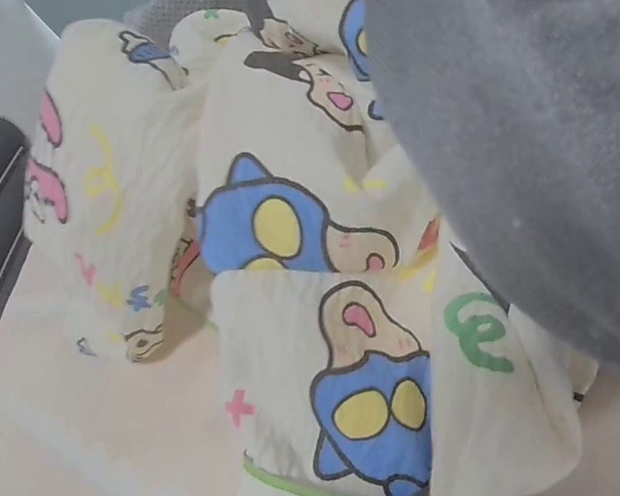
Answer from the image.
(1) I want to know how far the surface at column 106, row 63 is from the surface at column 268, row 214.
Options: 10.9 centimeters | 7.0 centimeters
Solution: 7.0 centimeters
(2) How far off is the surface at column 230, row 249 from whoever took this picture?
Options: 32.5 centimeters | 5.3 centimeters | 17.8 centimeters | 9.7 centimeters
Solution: 9.7 centimeters
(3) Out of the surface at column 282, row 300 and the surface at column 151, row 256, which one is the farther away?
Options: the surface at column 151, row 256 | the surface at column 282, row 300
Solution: the surface at column 151, row 256
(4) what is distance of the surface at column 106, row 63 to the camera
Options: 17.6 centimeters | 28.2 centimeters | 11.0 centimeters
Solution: 11.0 centimeters
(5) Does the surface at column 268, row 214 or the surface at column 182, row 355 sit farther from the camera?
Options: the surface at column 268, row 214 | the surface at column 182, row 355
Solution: the surface at column 182, row 355
